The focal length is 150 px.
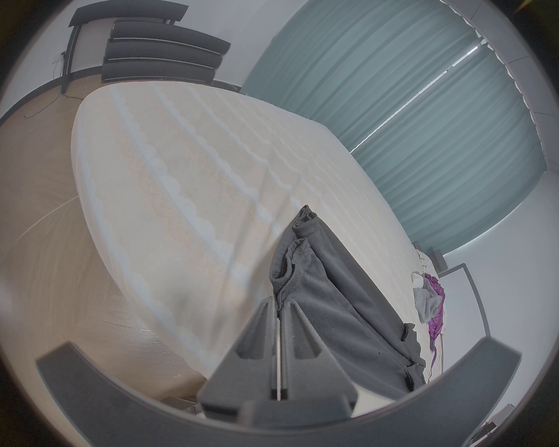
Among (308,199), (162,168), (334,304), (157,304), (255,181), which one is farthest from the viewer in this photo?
(308,199)

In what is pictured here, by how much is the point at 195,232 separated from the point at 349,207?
39.2 cm

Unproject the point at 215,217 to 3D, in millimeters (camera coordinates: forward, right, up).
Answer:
(147, -65, 7)

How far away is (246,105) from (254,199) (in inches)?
13.78

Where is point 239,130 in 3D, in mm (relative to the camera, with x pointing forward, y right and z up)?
(264, -78, 184)

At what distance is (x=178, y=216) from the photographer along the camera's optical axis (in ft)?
0.406

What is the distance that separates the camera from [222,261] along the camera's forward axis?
0.427ft

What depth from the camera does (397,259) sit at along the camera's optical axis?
0.510 m

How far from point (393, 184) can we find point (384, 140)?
18.30 inches

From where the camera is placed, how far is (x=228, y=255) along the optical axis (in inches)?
5.38

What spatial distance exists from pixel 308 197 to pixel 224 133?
193 mm

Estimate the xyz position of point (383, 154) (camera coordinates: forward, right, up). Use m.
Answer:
(1.249, 1.058, 0.697)

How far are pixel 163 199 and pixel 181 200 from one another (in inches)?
0.69

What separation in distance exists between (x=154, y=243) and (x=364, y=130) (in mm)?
1780

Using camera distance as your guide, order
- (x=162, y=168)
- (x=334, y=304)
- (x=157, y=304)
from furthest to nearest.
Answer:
(x=334, y=304) > (x=162, y=168) > (x=157, y=304)

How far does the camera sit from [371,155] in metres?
1.318

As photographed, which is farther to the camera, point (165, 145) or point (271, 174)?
point (271, 174)

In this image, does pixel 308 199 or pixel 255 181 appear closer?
pixel 255 181

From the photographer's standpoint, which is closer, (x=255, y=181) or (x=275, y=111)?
(x=255, y=181)

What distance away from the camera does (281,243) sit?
17.8 cm

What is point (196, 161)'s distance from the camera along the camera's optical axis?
164mm

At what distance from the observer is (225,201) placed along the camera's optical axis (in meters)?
0.164

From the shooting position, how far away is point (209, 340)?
0.308ft
